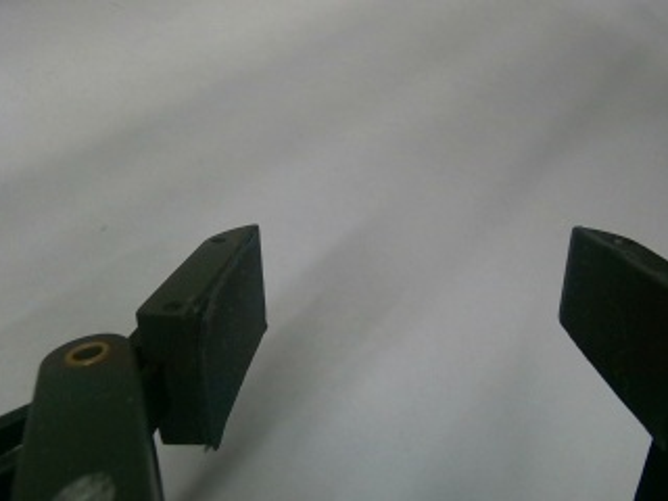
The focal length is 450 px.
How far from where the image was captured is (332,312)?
15.3 cm

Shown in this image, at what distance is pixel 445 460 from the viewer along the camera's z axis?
13.8 centimetres

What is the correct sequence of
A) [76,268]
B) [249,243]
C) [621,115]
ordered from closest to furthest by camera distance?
[249,243] → [76,268] → [621,115]

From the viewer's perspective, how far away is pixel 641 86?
0.279 meters

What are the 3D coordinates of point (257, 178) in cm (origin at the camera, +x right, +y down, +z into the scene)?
(-2.8, -2.7, 17.0)

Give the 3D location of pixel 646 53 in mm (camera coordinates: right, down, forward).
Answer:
(220, -139, 302)

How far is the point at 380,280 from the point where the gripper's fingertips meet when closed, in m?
0.053

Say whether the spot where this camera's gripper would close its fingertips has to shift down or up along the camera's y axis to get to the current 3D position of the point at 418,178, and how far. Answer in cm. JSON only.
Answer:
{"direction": "up", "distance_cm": 3.3}

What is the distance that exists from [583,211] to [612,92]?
111 mm

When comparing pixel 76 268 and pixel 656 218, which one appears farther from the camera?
pixel 656 218

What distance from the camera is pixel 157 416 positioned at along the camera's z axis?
7.3cm

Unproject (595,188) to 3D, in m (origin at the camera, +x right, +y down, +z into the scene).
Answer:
(0.133, -0.031, 0.219)

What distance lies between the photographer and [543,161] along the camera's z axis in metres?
0.218

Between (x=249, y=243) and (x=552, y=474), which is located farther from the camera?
(x=552, y=474)

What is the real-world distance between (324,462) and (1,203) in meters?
0.123

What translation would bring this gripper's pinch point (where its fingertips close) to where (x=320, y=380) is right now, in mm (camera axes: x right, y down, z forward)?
(-22, 38, 30)

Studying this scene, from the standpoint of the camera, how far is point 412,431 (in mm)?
140

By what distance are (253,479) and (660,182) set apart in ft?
0.826

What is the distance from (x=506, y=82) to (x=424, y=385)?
177 millimetres

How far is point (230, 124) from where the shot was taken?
0.179 metres

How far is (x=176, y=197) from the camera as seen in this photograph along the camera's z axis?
0.159 metres

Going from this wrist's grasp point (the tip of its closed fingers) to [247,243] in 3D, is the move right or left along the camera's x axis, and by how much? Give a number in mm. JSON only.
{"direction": "left", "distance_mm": 36}

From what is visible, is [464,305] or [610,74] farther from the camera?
[610,74]

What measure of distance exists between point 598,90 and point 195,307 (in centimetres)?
28.4

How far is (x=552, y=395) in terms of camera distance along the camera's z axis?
0.158 metres

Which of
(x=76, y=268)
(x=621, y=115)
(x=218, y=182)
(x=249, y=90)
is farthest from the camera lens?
(x=621, y=115)

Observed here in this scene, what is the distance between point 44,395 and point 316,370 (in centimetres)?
8.8
